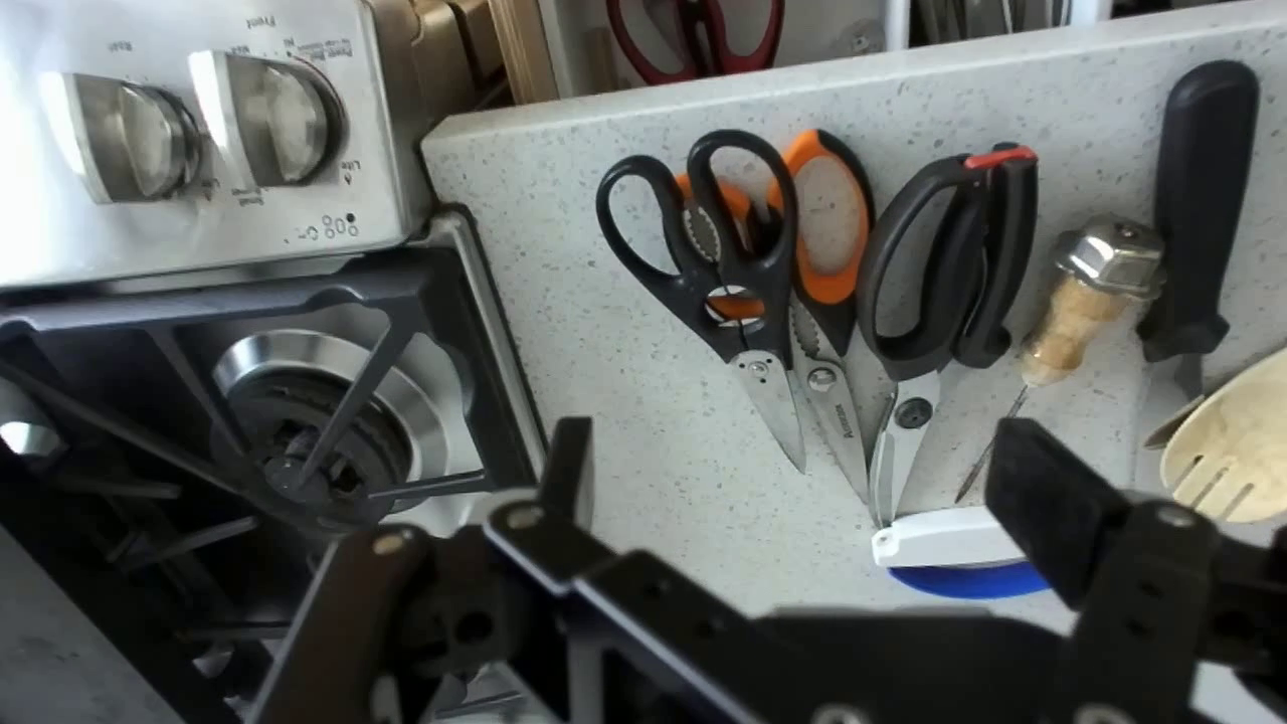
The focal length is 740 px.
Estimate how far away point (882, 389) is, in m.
0.382
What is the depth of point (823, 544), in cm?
45.2
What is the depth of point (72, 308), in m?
0.372
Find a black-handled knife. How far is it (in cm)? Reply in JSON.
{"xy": [1209, 124], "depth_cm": 27.4}
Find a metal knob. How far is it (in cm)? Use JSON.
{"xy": [123, 129], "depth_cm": 31.6}
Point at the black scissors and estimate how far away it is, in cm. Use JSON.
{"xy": [976, 262], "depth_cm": 30.8}
